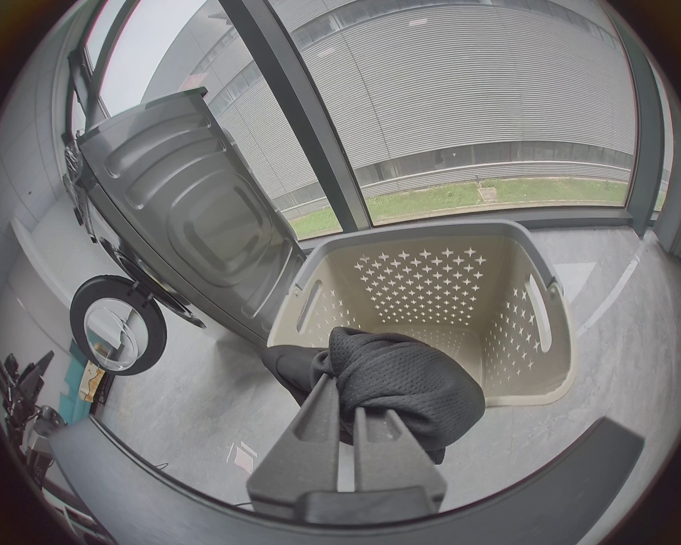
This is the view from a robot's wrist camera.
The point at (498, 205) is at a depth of 604 mm.
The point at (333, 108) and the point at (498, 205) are 750 mm apart.
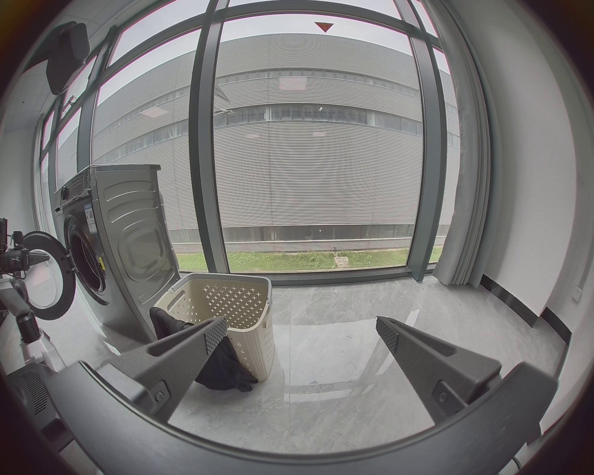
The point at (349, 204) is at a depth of 1006 mm.
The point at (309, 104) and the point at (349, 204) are 667 mm apart.
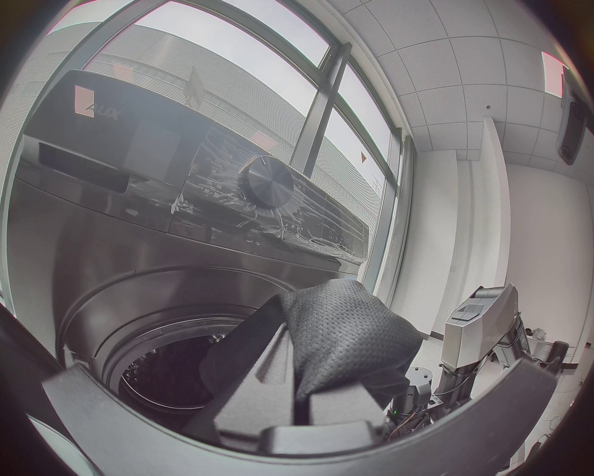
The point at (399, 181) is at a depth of 1975 mm.
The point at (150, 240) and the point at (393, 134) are 2956 mm apart.
